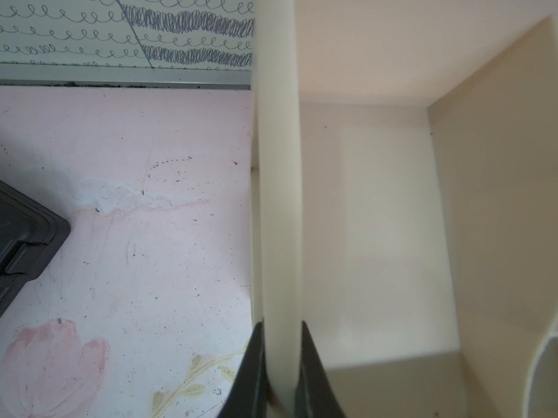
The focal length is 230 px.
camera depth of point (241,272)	0.323 m
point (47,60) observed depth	0.315 m
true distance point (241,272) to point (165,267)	0.098 m
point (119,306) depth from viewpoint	0.294 m
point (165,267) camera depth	0.307 m
